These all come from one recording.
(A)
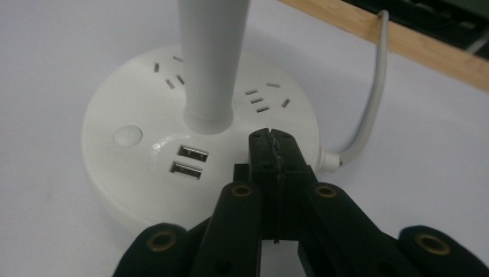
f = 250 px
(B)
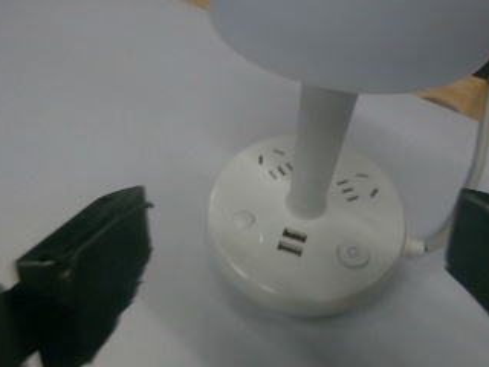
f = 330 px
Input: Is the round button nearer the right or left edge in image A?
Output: left
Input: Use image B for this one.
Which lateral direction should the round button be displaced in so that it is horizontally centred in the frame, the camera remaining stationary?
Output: left
